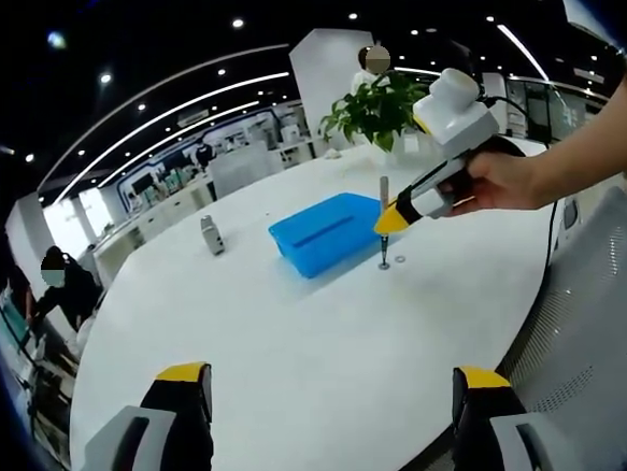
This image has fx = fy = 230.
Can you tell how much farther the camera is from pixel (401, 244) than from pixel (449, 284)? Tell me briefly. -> Close to 0.3 feet.
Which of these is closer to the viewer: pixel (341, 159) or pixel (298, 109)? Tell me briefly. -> pixel (341, 159)
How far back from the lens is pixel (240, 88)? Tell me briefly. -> Pixel (240, 88) sits about 13.4 feet away.
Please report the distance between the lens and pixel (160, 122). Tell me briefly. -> Somewhere near 12.2 feet.
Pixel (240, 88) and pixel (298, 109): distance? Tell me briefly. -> The distance is about 4.7 feet.
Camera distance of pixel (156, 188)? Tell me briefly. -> The camera is 13.2 feet from pixel (156, 188).
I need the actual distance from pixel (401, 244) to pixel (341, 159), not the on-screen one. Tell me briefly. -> About 2.5 feet, straight-line.
